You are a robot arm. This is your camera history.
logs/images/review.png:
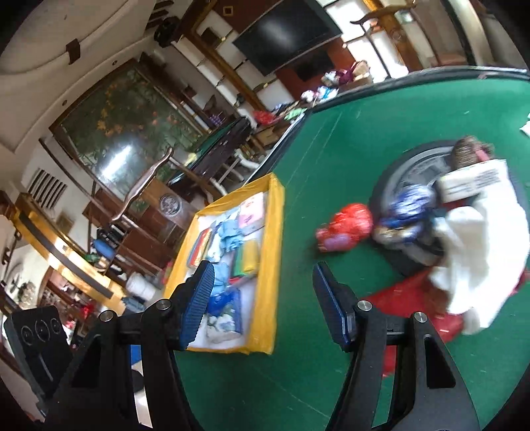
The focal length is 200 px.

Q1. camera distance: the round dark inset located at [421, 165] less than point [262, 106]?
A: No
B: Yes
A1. B

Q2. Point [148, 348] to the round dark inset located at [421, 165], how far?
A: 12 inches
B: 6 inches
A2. A

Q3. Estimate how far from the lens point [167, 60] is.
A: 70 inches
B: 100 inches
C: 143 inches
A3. B

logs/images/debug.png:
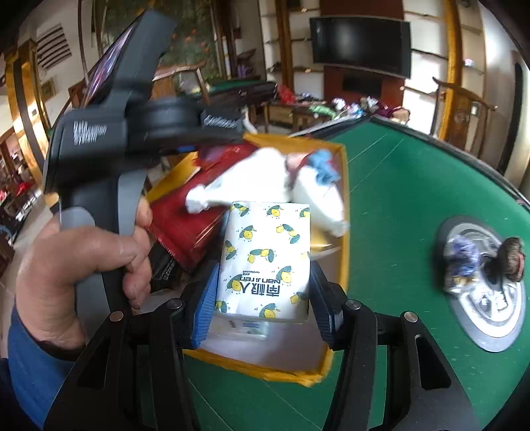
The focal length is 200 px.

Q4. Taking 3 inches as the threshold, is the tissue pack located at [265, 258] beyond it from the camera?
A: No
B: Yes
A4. B

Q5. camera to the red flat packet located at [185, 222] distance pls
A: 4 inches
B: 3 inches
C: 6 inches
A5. C

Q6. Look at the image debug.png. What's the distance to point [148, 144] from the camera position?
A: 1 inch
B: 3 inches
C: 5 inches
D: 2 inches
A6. B

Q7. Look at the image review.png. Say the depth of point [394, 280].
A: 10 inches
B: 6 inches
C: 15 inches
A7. B

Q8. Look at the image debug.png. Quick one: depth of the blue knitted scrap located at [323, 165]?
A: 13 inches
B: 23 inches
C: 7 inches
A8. C

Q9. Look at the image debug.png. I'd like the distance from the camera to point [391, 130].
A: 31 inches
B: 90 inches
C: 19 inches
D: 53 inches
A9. C

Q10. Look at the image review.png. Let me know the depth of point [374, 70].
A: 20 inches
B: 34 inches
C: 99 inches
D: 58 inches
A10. D

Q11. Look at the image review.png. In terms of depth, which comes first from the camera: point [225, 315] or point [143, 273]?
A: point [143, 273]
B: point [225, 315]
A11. B

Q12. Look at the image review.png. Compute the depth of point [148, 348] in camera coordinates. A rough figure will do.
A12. 2 inches

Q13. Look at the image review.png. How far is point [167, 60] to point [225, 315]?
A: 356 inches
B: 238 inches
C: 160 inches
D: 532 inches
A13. C

